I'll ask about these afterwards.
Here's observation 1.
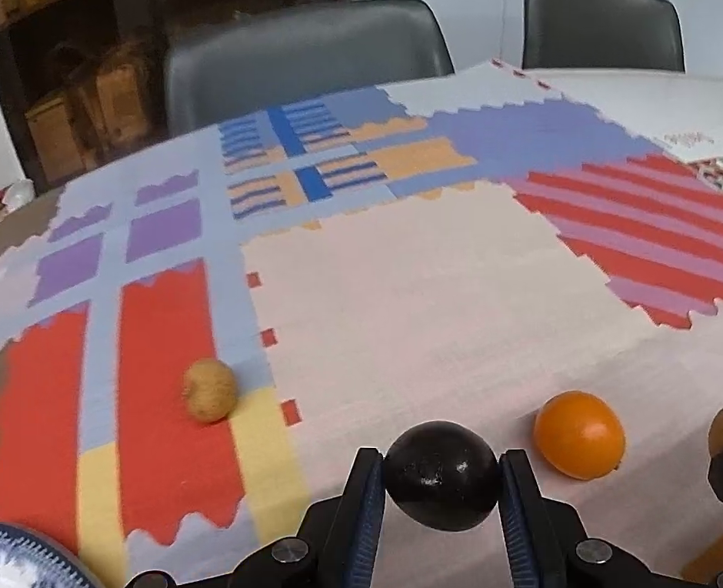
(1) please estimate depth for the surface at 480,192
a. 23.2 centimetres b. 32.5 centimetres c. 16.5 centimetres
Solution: b. 32.5 centimetres
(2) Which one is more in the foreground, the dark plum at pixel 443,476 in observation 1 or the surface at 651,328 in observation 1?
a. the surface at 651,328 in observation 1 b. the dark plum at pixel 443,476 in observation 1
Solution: b. the dark plum at pixel 443,476 in observation 1
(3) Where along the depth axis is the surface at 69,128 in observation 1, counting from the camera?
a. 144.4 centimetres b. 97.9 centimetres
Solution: b. 97.9 centimetres
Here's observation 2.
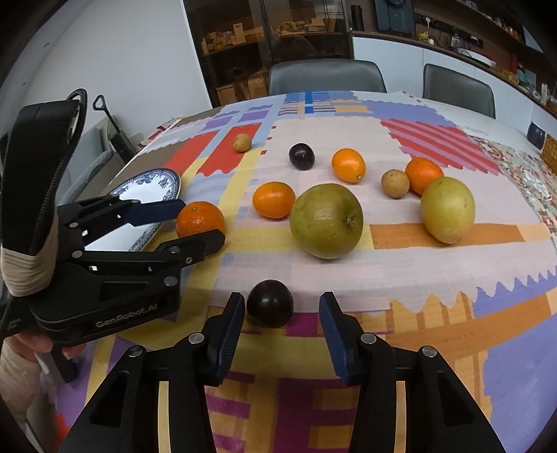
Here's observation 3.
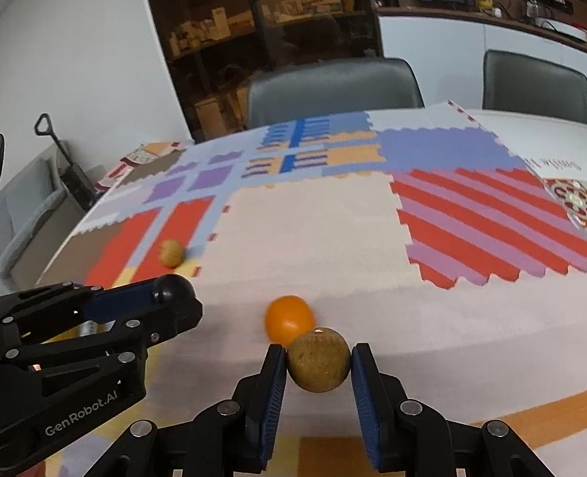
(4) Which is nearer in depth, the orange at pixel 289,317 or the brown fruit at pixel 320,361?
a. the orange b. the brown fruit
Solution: b. the brown fruit
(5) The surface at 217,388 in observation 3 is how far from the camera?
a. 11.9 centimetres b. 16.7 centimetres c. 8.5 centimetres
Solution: b. 16.7 centimetres
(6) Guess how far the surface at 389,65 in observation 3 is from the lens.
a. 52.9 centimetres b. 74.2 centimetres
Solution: a. 52.9 centimetres
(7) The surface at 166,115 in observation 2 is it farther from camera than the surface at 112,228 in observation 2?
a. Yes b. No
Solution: a. Yes
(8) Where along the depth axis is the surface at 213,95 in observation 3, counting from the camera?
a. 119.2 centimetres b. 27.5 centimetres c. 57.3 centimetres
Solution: a. 119.2 centimetres
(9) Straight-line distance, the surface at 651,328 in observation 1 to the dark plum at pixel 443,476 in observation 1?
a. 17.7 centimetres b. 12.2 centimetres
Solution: a. 17.7 centimetres
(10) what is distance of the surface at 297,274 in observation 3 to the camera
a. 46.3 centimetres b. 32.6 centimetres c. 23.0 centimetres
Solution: c. 23.0 centimetres
